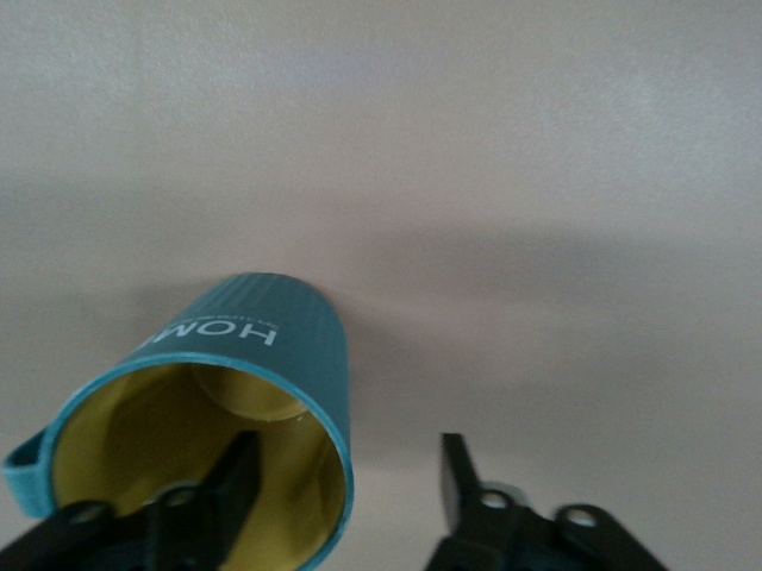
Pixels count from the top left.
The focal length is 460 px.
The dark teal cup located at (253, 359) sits 3 inches from the gripper's fingertips.
